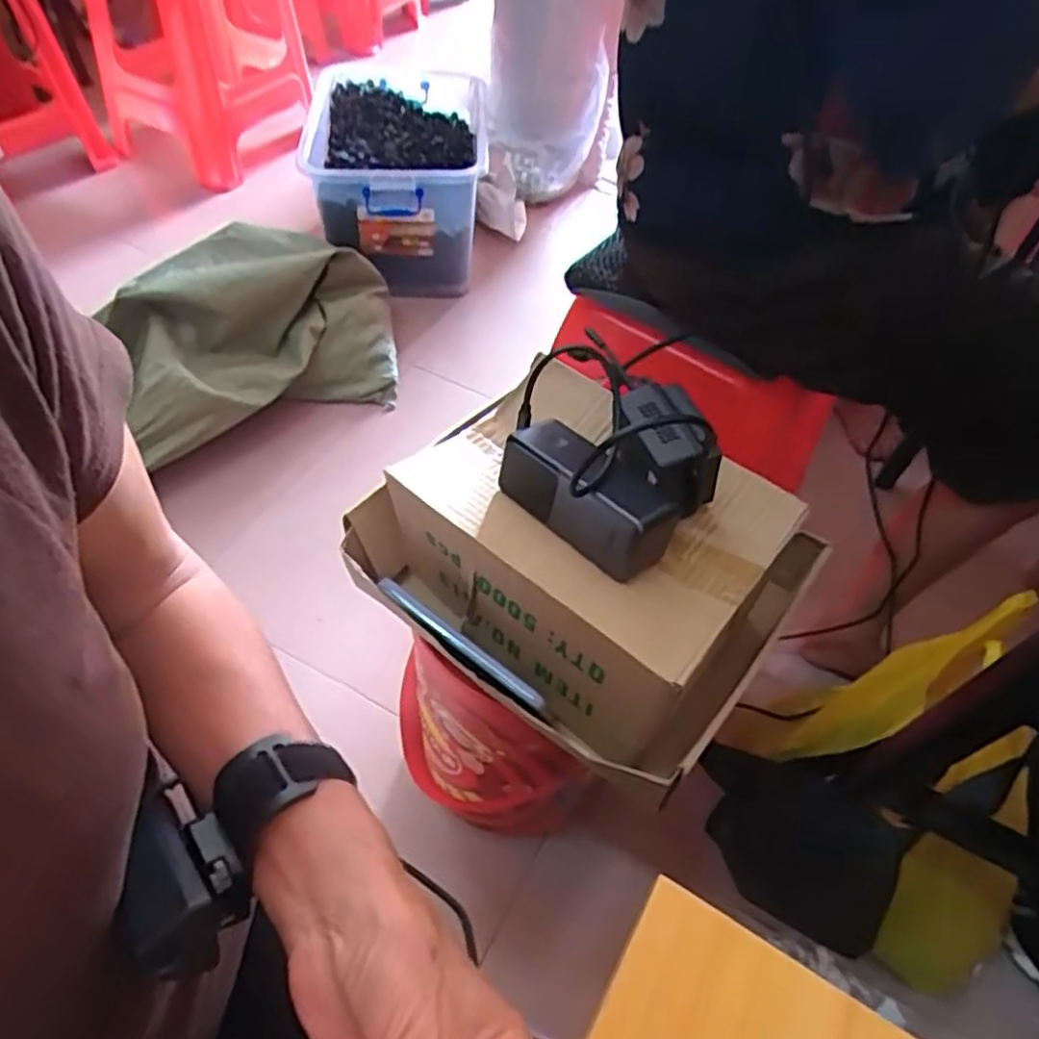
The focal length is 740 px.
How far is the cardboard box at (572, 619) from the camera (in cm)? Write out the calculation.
Endpoints: (390, 466), (738, 700)
Real size ≈ 34.2 cm
Size in the image = √((738 − 390)² + (700 − 466)²) = 419 px
Depth = focal length × real size ÷ size in the image = 740 × 34.2 ÷ 419 = 60.4 cm
